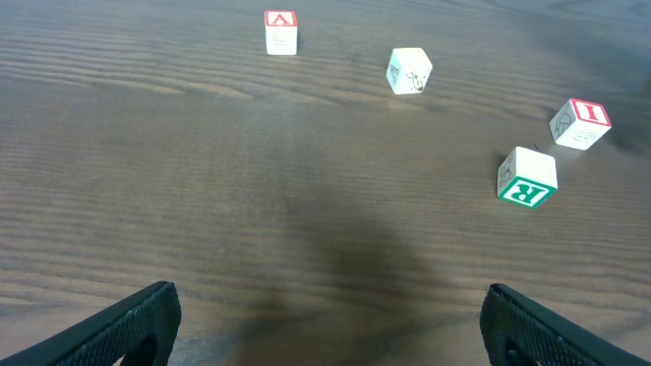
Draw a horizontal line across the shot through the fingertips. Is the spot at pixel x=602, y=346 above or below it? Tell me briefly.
In the shot, the spot at pixel x=602, y=346 is below the fingertips.
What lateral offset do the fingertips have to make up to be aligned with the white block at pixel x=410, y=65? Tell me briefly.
Roughly 7.4 cm right for the white block at pixel x=410, y=65.
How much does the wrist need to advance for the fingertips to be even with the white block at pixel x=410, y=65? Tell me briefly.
24.2 cm.
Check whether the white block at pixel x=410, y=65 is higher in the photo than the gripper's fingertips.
Yes.
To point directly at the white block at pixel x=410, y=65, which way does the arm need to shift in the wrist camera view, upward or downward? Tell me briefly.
Should be up.
